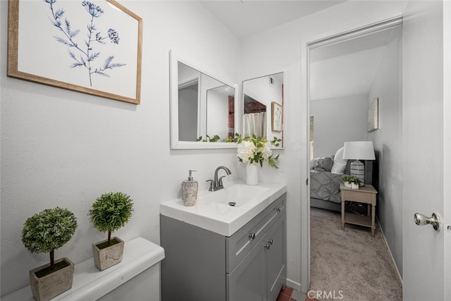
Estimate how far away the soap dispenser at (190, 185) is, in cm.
113.4
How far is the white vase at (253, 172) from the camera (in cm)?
172.9
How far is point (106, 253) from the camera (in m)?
0.762
